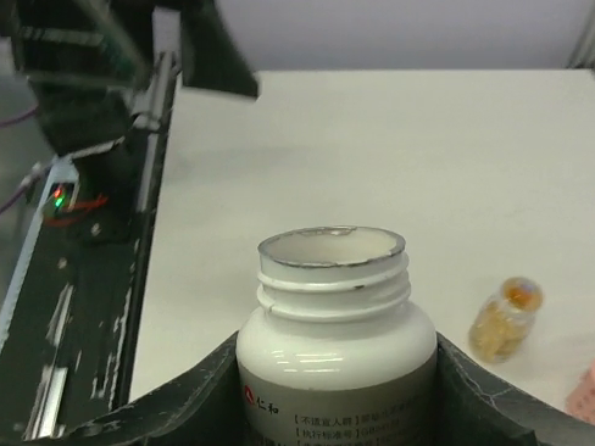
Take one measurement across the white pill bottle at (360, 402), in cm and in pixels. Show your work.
Actual size ≈ 4.6 cm
Endpoints: (244, 402), (433, 402)
Size in pixels = 433 - 244 = 189 px
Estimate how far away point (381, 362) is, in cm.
10.2
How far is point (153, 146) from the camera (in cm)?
63.9
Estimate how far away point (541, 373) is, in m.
0.485
